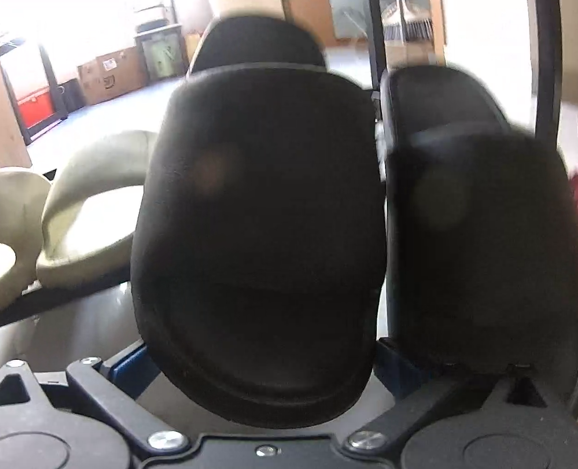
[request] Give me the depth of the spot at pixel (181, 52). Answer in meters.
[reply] 2.28 metres
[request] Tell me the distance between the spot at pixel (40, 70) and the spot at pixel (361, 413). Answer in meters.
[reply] 2.53 metres
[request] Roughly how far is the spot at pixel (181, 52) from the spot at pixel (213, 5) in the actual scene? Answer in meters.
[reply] 0.46 metres
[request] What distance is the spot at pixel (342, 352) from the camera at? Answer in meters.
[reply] 0.10 metres
